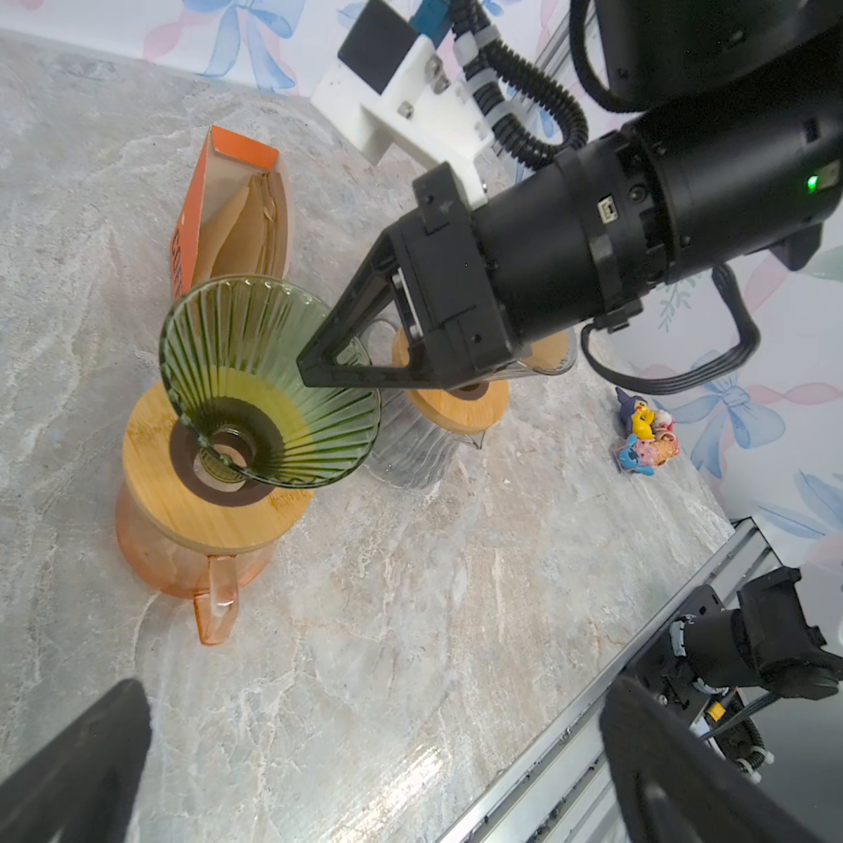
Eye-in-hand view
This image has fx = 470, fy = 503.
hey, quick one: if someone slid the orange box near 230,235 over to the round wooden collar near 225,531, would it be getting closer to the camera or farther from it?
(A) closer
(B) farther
A
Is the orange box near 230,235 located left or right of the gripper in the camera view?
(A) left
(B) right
A
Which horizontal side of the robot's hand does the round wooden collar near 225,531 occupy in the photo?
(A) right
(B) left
B
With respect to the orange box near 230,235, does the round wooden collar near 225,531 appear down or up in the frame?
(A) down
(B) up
A
